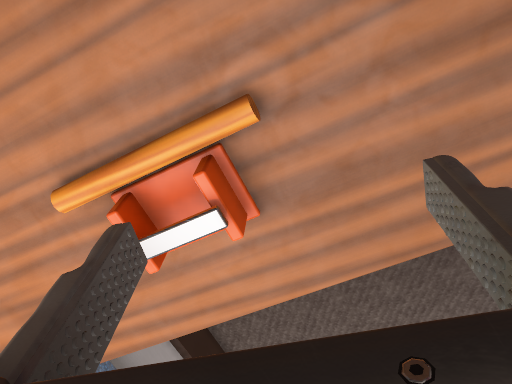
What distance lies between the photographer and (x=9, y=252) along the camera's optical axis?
455 mm

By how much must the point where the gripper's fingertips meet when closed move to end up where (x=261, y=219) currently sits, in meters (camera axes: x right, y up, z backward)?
(-0.001, -0.020, -0.258)

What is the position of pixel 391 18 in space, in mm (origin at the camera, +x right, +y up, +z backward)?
(108, 139, -318)

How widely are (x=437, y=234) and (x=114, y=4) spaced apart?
1.205 feet

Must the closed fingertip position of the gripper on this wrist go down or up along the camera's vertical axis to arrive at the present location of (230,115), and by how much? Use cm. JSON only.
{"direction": "up", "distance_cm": 7.3}

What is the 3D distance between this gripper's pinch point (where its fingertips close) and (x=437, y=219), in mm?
57

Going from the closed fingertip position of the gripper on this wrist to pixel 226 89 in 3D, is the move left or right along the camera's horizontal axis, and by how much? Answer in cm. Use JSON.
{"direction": "left", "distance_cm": 3.3}

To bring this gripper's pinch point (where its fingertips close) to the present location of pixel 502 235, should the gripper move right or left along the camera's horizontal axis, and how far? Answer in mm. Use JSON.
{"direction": "right", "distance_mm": 51}

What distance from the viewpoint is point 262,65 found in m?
0.342

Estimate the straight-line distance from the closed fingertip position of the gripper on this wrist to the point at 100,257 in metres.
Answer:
0.064

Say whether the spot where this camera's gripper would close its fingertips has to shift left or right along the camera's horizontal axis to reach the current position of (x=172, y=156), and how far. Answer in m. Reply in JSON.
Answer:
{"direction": "left", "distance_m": 0.082}

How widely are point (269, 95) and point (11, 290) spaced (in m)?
0.390

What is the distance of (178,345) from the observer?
4.537 ft

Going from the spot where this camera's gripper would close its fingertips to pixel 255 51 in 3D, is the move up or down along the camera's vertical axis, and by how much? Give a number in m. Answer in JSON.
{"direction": "up", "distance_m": 0.127}

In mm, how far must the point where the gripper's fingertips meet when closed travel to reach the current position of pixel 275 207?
251

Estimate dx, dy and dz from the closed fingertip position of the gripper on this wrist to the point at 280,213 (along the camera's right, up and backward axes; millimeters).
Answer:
(18, -13, -253)

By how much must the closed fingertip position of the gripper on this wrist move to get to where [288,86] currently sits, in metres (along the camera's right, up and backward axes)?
(0.021, 0.101, -0.196)

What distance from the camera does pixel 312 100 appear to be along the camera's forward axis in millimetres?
352

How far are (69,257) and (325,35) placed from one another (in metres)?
0.359

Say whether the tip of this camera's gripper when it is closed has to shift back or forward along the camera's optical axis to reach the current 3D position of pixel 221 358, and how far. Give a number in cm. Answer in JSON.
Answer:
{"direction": "back", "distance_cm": 8.7}
